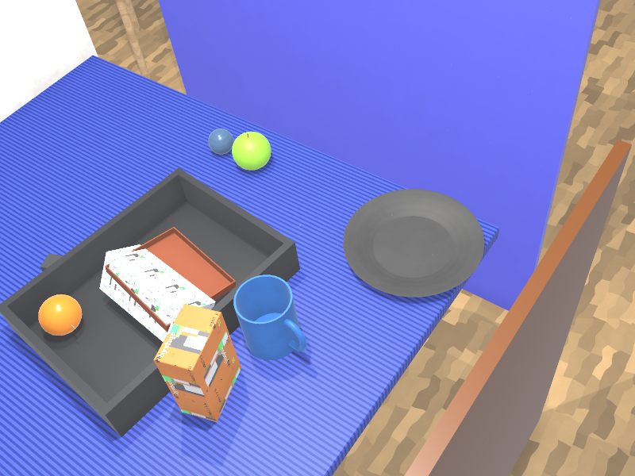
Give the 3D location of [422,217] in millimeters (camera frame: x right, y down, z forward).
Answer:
(191, -37, 1264)

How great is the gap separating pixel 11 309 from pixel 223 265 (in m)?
0.356

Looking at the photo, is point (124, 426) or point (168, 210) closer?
point (124, 426)

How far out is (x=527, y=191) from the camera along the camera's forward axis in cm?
149.9

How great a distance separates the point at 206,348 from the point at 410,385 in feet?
2.909

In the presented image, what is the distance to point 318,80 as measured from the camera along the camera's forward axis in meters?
1.664

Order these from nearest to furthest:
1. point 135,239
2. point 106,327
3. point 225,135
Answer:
1. point 106,327
2. point 135,239
3. point 225,135

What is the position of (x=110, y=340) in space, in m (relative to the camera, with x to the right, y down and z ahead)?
(-0.344, 0.171, 1.159)

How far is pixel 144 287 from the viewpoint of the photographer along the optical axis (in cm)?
110.7

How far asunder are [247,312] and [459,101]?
0.655 m

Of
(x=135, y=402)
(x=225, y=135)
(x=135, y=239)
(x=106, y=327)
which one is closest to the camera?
(x=135, y=402)

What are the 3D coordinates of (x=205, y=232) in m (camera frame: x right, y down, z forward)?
(-0.209, -0.010, 1.293)

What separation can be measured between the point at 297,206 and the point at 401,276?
0.842 feet

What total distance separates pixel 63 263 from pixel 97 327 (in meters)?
0.123

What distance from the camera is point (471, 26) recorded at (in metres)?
1.295

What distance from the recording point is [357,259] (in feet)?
3.943

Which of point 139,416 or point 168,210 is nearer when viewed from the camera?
point 139,416

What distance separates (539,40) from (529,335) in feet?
1.947

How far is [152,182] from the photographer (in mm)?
1398

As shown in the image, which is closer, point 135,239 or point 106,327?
point 106,327

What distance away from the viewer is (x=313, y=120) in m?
1.785

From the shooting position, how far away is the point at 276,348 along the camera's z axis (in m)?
1.085

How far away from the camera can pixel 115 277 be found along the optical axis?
1.141 m
